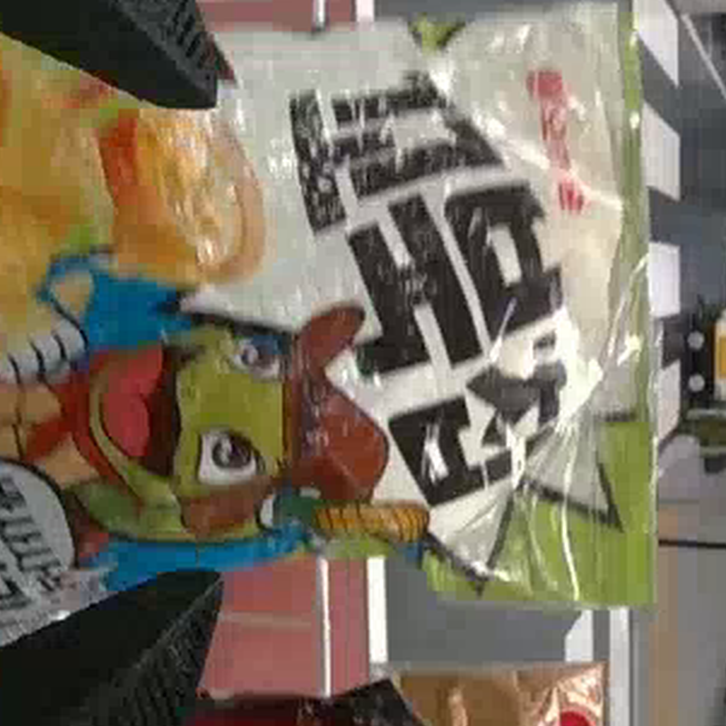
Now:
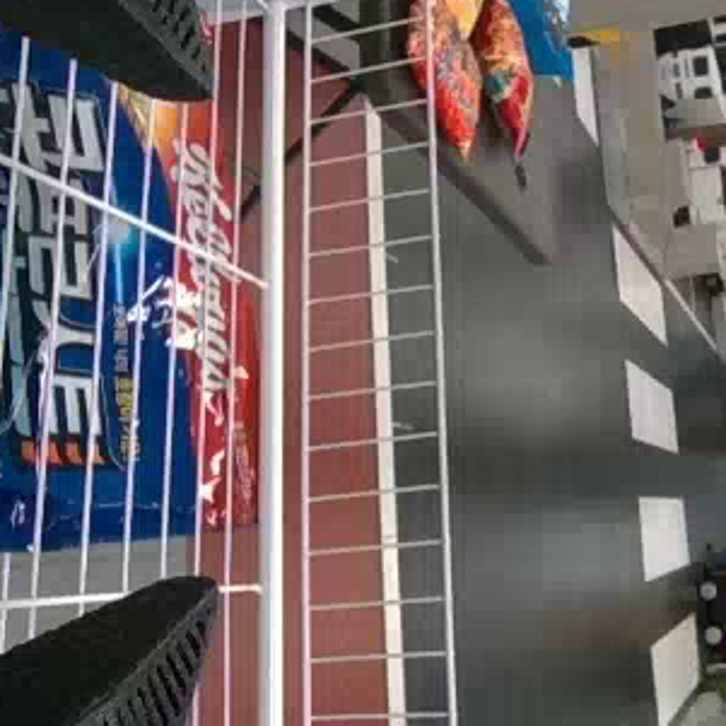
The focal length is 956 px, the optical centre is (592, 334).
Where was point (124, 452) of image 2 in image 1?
out of view
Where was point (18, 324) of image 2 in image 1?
out of view
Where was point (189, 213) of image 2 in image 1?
out of view
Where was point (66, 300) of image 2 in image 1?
out of view
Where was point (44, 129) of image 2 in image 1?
out of view
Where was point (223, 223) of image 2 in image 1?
out of view
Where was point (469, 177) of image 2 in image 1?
out of view
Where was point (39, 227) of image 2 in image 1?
out of view
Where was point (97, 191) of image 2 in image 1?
out of view
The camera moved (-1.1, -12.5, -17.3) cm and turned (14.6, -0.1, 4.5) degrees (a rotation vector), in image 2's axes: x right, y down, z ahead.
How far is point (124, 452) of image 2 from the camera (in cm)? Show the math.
In image 1: out of view, so can't triangulate
Depth by eye ≈ 44.4 cm
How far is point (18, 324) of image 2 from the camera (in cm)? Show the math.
In image 1: out of view, so can't triangulate
Depth by eye ≈ 42.6 cm
